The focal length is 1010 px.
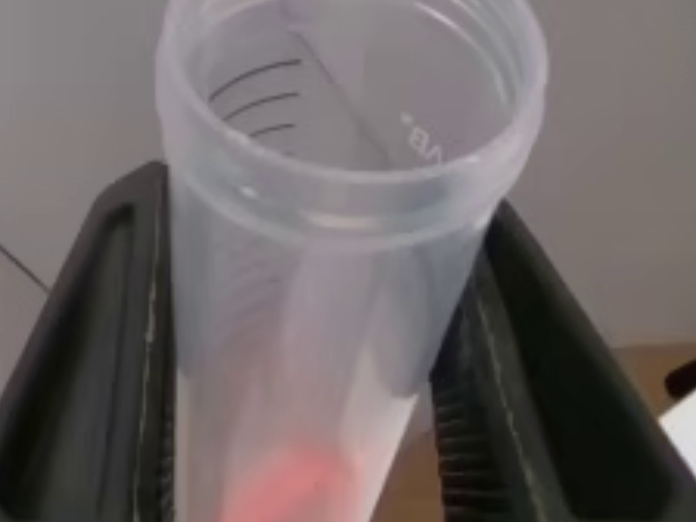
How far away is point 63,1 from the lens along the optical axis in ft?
3.232

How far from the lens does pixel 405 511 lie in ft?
4.476

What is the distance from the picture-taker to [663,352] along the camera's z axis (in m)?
1.313

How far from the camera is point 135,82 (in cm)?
105.1

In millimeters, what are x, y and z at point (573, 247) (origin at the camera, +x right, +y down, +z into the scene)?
(255, -17, 1217)

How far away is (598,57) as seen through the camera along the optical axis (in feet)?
3.266

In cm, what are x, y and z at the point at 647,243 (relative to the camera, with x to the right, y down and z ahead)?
(32.7, -2.0, 118.0)

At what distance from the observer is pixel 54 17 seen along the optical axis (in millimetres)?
989

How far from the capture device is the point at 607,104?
103.9cm

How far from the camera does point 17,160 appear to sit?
105.0 centimetres

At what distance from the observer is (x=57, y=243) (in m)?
1.115
